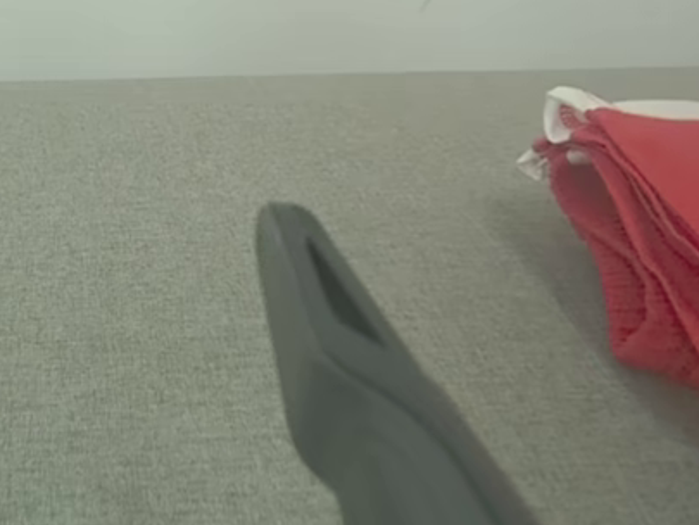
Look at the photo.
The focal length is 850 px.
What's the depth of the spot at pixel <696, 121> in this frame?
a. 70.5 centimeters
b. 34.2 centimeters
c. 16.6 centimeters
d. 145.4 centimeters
b. 34.2 centimeters
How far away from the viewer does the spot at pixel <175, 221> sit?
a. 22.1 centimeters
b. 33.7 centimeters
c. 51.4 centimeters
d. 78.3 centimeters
b. 33.7 centimeters
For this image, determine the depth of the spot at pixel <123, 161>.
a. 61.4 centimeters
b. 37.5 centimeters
b. 37.5 centimeters
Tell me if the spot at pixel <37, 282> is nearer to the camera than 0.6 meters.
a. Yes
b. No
a. Yes
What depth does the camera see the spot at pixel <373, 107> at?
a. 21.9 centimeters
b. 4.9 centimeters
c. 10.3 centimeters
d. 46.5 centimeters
d. 46.5 centimeters
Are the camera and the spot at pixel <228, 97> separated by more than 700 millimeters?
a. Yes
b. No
b. No
